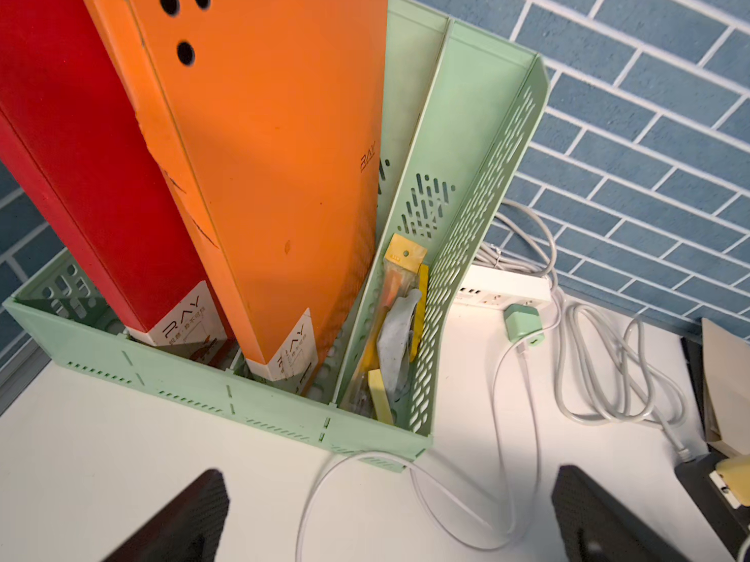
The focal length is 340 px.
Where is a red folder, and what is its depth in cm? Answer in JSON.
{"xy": [6, 38], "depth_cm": 13.9}
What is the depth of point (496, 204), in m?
0.287
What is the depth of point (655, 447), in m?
0.423
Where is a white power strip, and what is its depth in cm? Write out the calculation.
Location: (491, 288)
Edges: (501, 310), (507, 272)
Span in pixels = √((507 − 501)² + (310 − 272)²) = 38 px
Physical span ≈ 5.4 cm
Distance = focal length × physical span / span in pixels = 340 × 5.4 / 38 = 48.3 cm
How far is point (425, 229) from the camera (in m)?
0.446
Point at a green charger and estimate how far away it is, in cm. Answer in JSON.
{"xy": [521, 317], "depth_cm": 45.7}
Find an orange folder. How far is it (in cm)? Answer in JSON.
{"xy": [244, 42], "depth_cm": 15.9}
